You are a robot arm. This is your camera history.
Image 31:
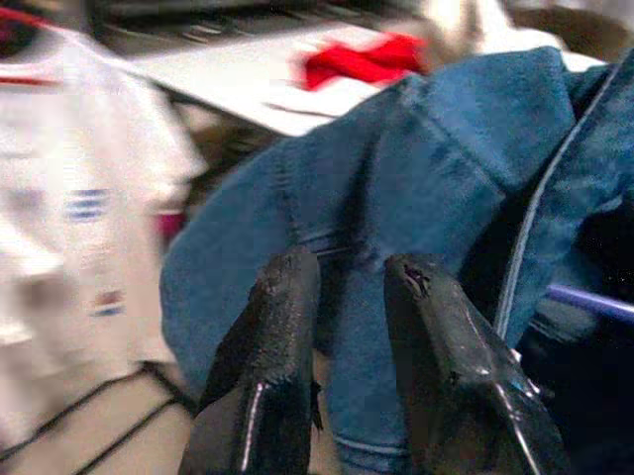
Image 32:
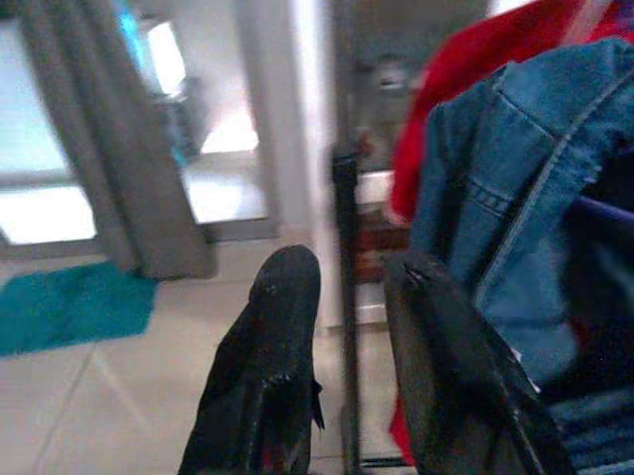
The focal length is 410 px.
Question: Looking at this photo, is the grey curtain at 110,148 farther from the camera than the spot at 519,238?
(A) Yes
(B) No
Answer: A

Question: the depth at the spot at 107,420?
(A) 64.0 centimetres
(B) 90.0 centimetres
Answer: B

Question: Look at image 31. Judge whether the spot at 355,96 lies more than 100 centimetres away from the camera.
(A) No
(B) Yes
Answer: A

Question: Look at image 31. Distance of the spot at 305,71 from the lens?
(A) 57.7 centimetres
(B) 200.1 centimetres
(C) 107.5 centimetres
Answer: A

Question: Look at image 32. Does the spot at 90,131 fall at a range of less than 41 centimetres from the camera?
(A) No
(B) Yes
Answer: A

